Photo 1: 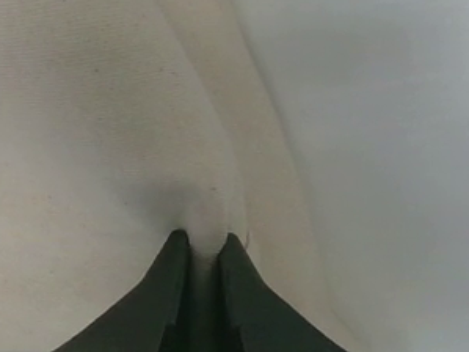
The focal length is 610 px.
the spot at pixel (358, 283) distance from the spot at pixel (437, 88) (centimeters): 6.8
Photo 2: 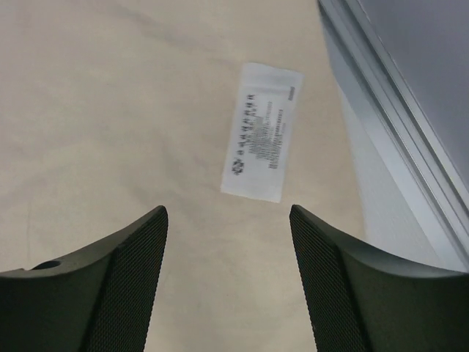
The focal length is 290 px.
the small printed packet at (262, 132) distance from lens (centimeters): 28.1
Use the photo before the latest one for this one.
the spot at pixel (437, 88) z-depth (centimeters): 17.0
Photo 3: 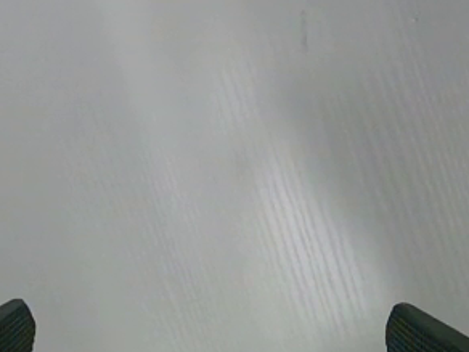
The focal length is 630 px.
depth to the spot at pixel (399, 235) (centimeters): 31.7
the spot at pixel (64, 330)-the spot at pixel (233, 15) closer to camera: spot at pixel (233, 15)
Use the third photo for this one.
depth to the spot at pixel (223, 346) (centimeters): 34.6
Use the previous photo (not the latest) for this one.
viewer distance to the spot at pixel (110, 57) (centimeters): 29.0
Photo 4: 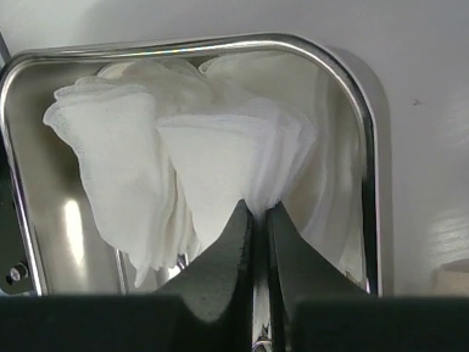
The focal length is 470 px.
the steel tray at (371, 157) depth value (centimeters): 15.3
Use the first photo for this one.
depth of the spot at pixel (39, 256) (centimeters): 19.4
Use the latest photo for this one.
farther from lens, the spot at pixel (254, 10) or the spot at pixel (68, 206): spot at pixel (68, 206)
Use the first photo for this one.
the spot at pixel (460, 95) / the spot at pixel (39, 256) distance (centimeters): 13.5
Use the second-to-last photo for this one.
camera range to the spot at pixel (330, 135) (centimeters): 31.5
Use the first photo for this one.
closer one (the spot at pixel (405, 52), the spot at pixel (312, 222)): spot at pixel (405, 52)
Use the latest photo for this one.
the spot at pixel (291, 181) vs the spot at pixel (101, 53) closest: spot at pixel (291, 181)
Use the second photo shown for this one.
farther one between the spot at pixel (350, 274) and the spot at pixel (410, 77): spot at pixel (410, 77)
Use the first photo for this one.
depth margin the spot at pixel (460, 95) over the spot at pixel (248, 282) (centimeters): 5.4
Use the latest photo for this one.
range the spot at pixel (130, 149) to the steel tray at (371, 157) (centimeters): 8.8
